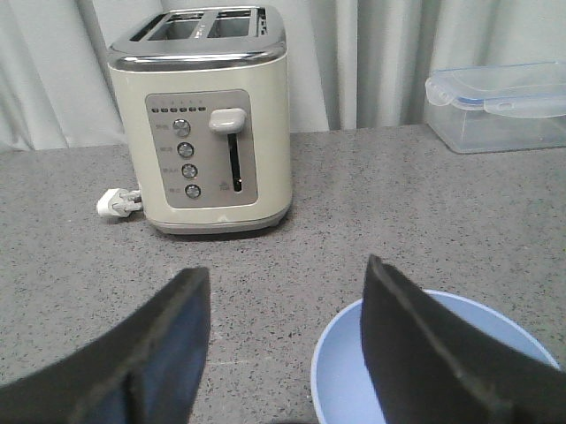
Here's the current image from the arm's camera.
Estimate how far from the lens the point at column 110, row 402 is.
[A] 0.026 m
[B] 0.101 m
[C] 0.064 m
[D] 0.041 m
C

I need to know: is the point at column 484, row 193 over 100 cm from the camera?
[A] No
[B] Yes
A

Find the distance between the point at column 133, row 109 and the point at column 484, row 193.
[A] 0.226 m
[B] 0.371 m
B

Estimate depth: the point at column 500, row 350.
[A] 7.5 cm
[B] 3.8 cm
A

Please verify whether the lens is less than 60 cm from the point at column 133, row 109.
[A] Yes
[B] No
A

